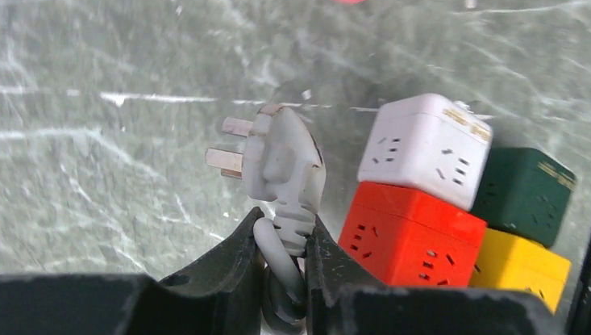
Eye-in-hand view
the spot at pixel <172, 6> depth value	28 cm
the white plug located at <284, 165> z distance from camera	11 cm
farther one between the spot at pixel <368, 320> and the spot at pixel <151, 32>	The spot at pixel <151, 32>
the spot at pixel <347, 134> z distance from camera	29 cm
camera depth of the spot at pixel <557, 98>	27 cm
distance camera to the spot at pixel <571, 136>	28 cm
